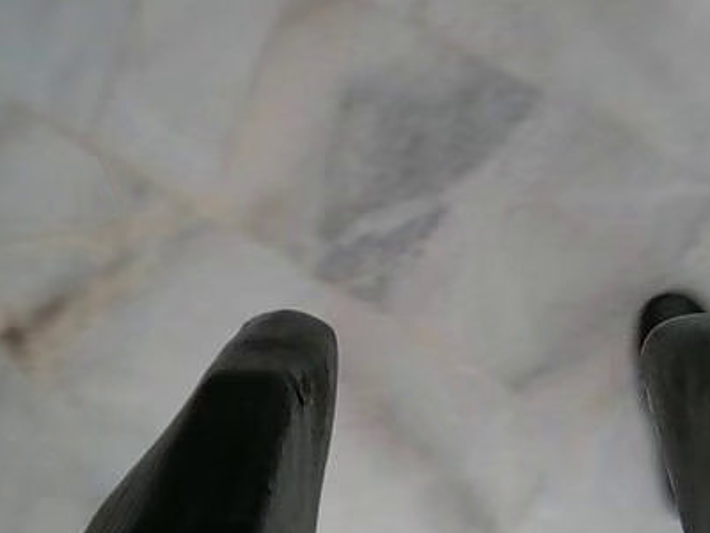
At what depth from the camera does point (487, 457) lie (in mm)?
642

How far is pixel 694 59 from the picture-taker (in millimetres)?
582

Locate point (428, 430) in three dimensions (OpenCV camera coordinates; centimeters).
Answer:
(6.9, 15.2, 65.8)

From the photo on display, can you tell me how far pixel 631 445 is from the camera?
60.3 centimetres

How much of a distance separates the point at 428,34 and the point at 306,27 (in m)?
0.116

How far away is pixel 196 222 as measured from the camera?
2.406ft

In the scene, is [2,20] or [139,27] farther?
[2,20]

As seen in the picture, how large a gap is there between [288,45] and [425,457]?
1.318ft

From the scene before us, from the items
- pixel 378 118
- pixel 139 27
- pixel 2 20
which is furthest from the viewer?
pixel 2 20

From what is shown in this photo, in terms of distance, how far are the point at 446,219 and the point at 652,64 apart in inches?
8.63

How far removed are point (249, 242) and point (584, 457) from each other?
14.54 inches

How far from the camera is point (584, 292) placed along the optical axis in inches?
24.11

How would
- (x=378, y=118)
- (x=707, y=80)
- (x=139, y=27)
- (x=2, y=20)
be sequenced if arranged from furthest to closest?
1. (x=2, y=20)
2. (x=139, y=27)
3. (x=378, y=118)
4. (x=707, y=80)

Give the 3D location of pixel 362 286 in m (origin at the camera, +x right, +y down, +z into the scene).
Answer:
(0.010, 0.020, 0.674)

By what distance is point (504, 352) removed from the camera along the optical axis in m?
0.635

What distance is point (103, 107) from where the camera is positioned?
2.665 ft

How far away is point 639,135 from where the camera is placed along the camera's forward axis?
59.6 cm

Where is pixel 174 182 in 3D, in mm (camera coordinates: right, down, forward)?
(-174, -82, 746)

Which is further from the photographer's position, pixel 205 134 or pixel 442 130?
pixel 205 134

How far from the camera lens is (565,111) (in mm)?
615

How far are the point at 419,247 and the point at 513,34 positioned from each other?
0.204m

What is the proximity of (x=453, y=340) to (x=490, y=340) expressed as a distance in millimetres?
34

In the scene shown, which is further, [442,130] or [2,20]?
[2,20]
